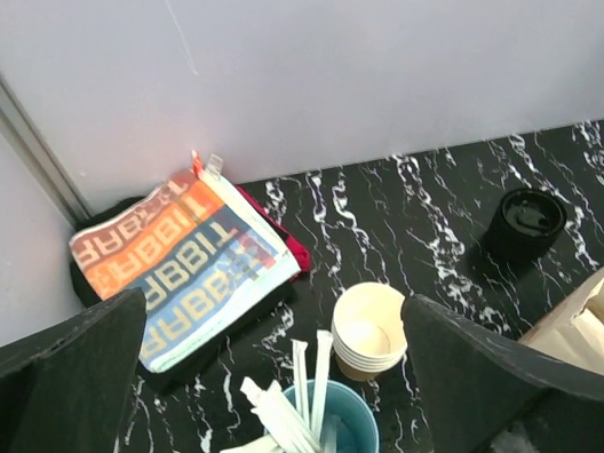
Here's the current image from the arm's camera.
Query: Along the viewing direction, how far away is the takeout coffee at 525,221? (in centimeters)
Result: 65.7 cm
Query: I need to know which of the spot at pixel 581,307 and the spot at pixel 591,222 is farther from the camera.
Result: The spot at pixel 591,222
Query: Is the spot at pixel 367,279 or is the spot at pixel 188,79 the farther one from the camera?
Result: The spot at pixel 367,279
Query: Does the spot at pixel 445,261 appear closer to the camera than the spot at pixel 233,370 in this picture?
Result: No
Query: Give an estimate of the distance between the spot at pixel 233,370 and the takeout coffee at 525,221. (in centimeters)
Result: 46.5 cm
